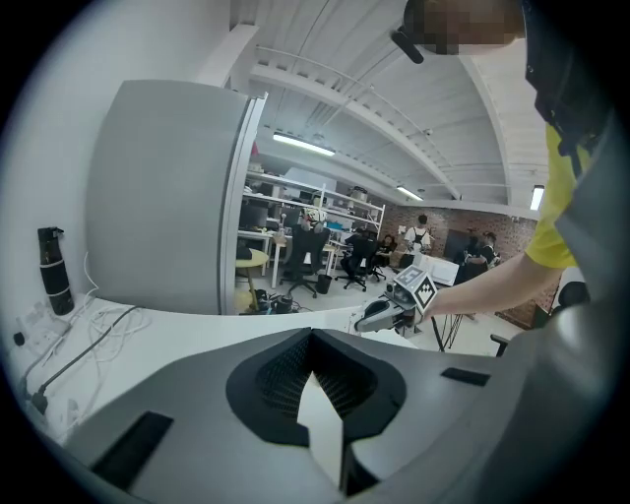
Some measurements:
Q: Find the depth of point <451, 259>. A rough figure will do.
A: It's roughly 10 feet from the lens.
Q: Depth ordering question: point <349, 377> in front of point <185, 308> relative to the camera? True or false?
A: true
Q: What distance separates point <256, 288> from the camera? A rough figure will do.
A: I'd estimate 7 feet.
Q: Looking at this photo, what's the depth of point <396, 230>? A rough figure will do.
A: It's 16 feet away.
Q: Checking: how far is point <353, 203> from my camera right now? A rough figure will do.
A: 12 feet, roughly.
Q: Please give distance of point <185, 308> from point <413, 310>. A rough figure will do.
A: Somewhere around 2 feet.
